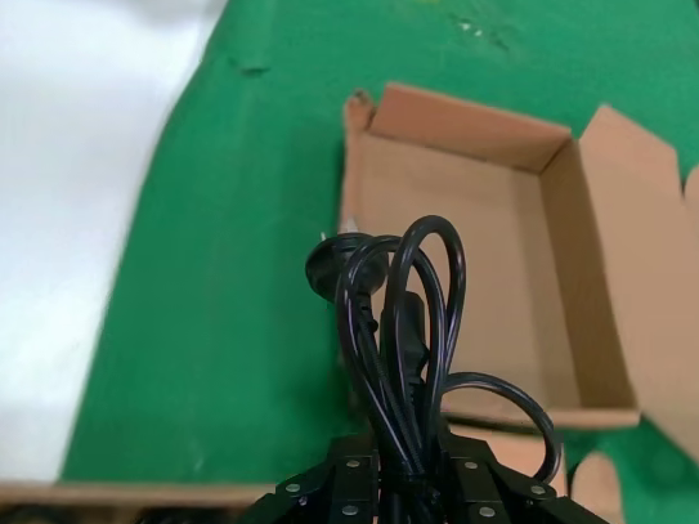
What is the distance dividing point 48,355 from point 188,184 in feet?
0.478

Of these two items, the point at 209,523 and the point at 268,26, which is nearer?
the point at 209,523

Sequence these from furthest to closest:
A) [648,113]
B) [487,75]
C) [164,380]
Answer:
[648,113], [487,75], [164,380]

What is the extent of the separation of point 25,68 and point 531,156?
423 mm

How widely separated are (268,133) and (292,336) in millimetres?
174

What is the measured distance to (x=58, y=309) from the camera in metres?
0.319

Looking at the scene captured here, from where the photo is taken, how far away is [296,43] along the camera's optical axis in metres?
0.470

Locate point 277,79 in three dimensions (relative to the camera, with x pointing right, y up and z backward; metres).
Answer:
(-0.063, 0.162, -0.444)

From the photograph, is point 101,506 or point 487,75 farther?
point 487,75

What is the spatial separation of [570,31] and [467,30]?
6.02 inches

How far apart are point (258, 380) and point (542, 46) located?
1.627 ft

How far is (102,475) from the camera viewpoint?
0.286 m

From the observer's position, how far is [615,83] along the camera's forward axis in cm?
57.7

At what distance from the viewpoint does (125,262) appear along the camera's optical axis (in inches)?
13.40

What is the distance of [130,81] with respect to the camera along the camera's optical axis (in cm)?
40.6

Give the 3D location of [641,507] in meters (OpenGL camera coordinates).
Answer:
(0.211, -0.178, -0.356)

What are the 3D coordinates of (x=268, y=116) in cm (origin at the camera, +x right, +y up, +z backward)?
(-6.8, 12.2, -42.4)

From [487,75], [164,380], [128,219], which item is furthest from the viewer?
[487,75]

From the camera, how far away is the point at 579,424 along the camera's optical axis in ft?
1.047

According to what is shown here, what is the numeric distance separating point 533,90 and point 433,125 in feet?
0.576

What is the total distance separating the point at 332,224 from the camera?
39.5 cm

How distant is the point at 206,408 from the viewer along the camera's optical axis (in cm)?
31.4

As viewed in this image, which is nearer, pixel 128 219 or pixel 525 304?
pixel 128 219
